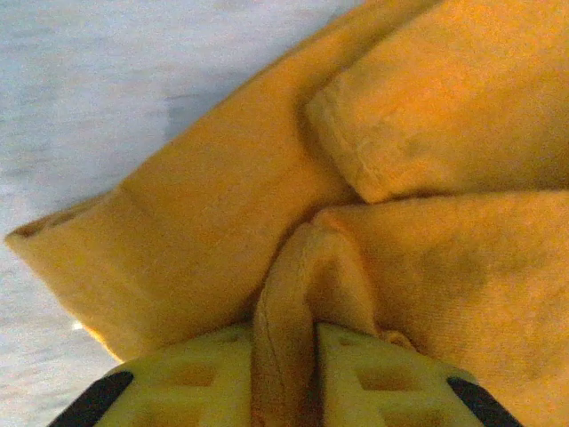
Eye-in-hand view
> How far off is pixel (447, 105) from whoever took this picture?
Close to 3.4 in.
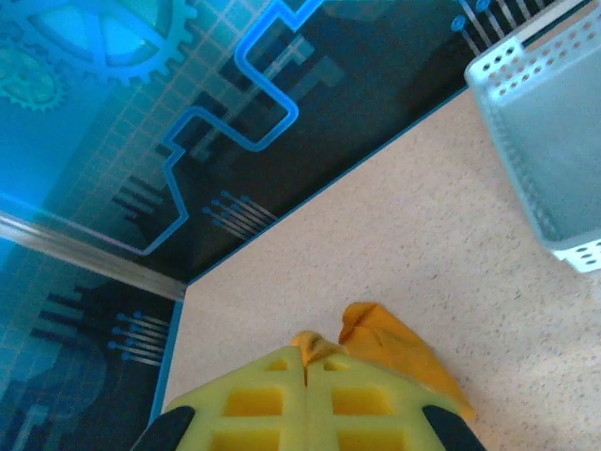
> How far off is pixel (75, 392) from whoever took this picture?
Close to 31.2 in.
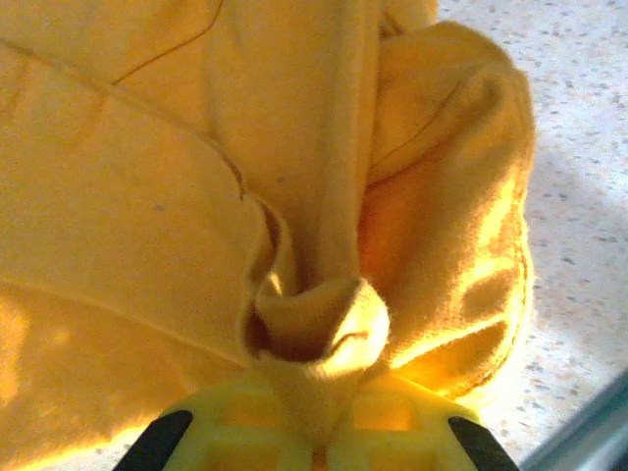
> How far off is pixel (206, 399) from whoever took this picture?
Close to 2.7 in.
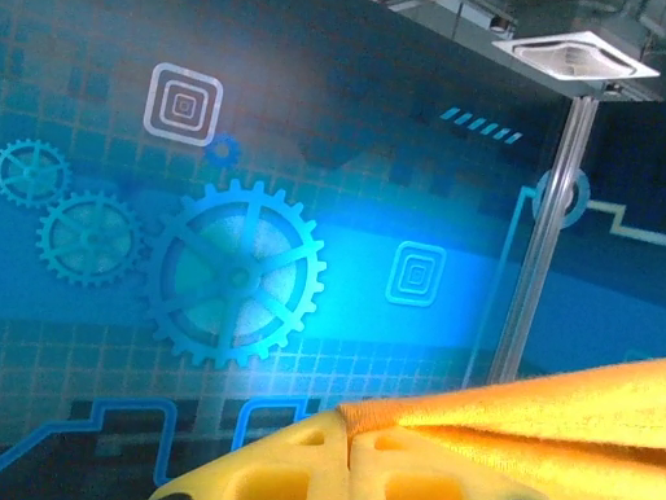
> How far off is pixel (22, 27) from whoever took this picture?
Close to 21.9 in.
